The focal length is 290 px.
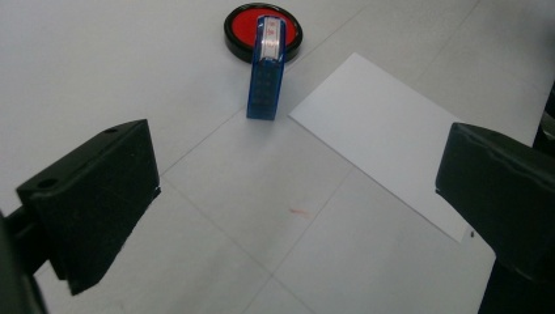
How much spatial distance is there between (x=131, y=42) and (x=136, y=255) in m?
0.173

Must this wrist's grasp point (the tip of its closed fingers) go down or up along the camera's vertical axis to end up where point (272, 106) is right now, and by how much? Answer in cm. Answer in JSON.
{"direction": "up", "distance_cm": 3.1}

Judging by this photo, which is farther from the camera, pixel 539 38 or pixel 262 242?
pixel 539 38

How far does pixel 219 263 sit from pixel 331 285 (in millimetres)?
65

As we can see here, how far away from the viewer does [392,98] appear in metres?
0.243

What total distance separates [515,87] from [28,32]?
1.421 feet

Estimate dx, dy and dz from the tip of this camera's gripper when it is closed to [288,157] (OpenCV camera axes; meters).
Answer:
(0.003, 0.005, 0.092)

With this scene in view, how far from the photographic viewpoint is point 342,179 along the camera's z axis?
197mm

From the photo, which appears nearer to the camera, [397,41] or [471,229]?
[471,229]

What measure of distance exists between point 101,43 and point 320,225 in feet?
0.725

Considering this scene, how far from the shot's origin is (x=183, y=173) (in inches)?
7.19

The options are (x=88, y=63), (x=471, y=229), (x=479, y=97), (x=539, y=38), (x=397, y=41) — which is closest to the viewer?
(x=471, y=229)

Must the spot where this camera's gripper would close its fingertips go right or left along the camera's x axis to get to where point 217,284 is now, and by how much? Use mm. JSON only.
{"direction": "left", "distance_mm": 37}

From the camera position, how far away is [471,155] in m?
0.075

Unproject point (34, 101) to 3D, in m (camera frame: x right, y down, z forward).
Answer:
(-0.166, -0.038, 0.193)

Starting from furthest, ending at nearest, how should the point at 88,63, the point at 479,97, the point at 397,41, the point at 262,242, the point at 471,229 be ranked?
1. the point at 397,41
2. the point at 479,97
3. the point at 88,63
4. the point at 471,229
5. the point at 262,242

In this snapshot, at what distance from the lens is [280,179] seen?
19.0 centimetres

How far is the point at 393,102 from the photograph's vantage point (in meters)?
0.241

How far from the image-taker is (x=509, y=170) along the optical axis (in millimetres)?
65

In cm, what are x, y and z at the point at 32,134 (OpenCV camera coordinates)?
(-15.8, -1.5, 18.1)

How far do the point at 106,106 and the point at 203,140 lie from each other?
7.4 centimetres

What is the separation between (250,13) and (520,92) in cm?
26.7

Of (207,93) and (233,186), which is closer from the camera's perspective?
(233,186)

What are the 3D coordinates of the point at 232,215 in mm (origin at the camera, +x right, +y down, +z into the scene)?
(-28, 35, 174)

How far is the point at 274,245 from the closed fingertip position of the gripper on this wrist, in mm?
84

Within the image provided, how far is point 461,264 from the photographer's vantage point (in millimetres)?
179

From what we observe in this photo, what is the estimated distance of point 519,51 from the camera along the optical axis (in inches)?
12.01
